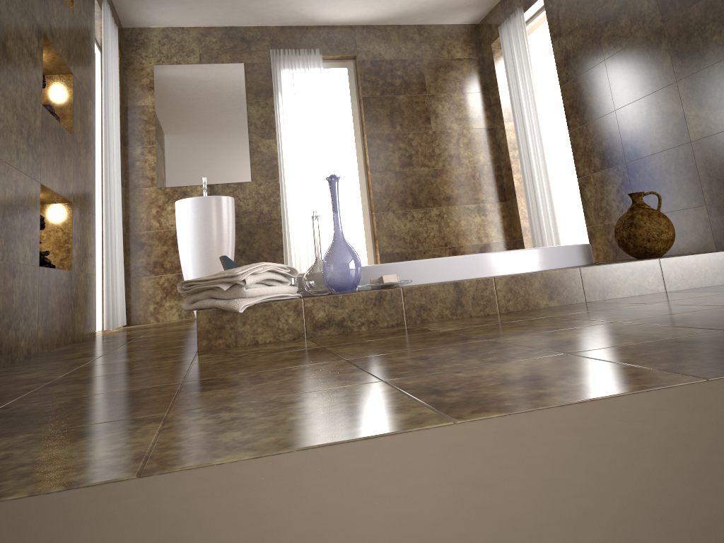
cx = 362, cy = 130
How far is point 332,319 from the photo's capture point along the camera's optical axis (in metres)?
1.98

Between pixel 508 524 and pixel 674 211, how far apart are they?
3627 mm

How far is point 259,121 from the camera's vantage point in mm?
5370

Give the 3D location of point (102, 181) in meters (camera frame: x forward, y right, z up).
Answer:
(4.78, -2.03, -0.39)

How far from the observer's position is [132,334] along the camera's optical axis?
3.32 meters

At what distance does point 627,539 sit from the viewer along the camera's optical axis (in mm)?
364

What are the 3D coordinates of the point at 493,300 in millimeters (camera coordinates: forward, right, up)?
(2104, 454, -583)

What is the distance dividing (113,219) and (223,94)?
5.37 feet

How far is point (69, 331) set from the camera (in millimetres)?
3022

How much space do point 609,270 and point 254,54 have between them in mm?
3972

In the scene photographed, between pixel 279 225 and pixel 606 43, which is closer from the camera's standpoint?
pixel 606 43

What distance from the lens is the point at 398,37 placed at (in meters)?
5.87

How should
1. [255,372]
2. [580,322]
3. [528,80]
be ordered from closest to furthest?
[255,372]
[580,322]
[528,80]

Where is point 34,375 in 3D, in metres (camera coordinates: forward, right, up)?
(1.69, -0.90, -0.68)

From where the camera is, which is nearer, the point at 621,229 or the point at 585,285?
the point at 585,285

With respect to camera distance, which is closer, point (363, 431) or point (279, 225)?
point (363, 431)

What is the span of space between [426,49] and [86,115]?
128 inches

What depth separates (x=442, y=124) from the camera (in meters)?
5.73

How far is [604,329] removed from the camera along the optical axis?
1.35 meters

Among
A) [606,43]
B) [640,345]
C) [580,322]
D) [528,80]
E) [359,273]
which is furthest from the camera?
[528,80]

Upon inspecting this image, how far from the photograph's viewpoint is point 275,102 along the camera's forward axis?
5405mm

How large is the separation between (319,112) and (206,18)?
1.27 meters

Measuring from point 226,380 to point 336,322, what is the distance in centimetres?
82
